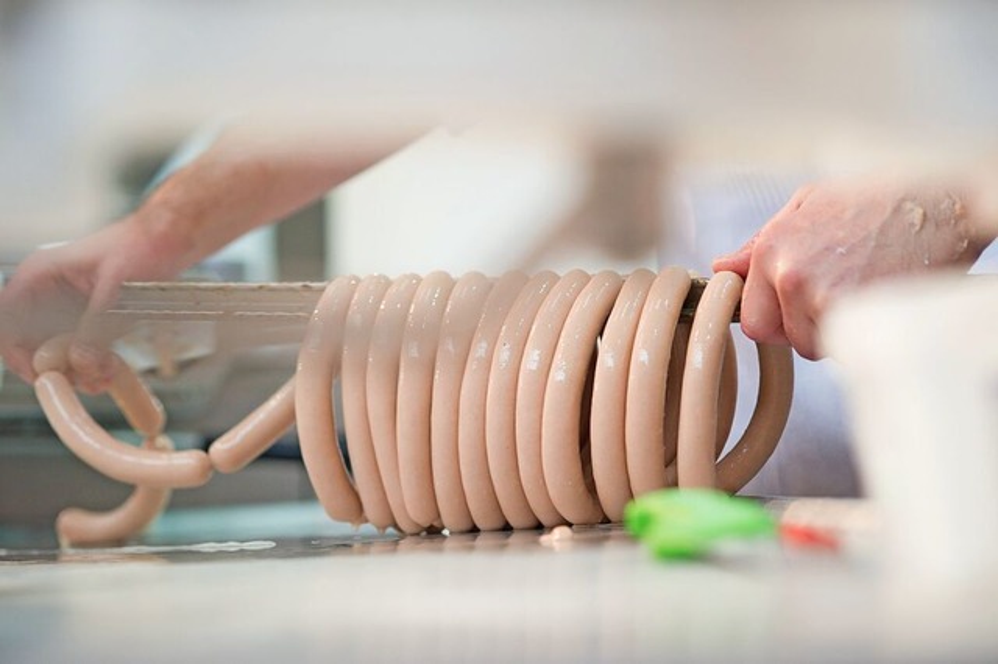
1. Longest visible extent of the sausage chain?
19.7 in
2. For this image, determine the depth of the sausage chain.
43.8 in
